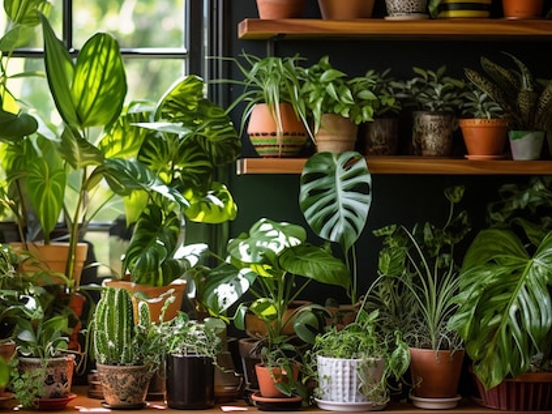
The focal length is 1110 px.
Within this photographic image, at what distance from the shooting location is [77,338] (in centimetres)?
354

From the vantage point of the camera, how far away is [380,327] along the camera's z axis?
131 inches

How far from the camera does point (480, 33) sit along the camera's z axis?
3.37m

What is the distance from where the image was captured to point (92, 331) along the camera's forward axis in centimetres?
335

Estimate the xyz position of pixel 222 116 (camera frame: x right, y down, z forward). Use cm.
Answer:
(-17, -28, 344)

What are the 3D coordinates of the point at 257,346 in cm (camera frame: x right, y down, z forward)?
(-5, 41, 329)

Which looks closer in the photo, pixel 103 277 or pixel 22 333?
pixel 22 333

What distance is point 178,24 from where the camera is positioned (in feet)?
12.2

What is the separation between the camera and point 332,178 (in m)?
3.26

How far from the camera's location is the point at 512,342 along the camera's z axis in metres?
3.10

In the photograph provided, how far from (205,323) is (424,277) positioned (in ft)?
2.68

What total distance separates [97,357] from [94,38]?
0.94 meters

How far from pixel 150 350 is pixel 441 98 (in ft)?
3.87

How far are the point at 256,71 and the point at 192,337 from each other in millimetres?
824

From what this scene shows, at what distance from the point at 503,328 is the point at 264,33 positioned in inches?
43.5

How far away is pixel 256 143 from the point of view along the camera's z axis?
338cm

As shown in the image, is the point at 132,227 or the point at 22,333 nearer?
the point at 22,333

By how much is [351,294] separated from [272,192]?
421 mm

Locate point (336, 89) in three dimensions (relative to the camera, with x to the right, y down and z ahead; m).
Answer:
(0.18, -0.35, 3.31)

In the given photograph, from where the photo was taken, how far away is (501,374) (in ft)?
10.1
